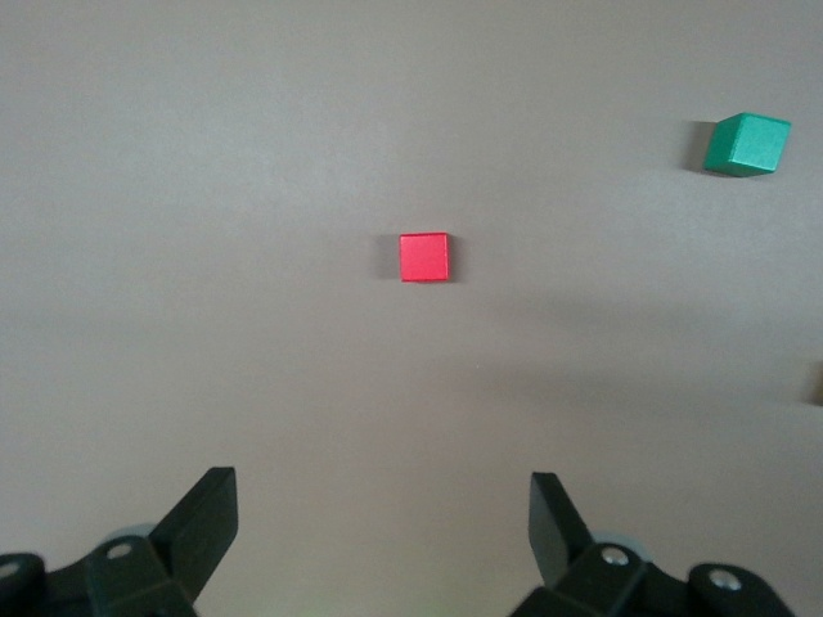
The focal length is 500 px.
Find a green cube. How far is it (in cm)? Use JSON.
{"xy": [747, 144], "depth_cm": 48.9}
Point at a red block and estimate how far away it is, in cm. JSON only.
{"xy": [425, 251], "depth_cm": 51.9}
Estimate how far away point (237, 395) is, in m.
0.605
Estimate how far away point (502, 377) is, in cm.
58.9
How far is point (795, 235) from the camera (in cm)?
55.0
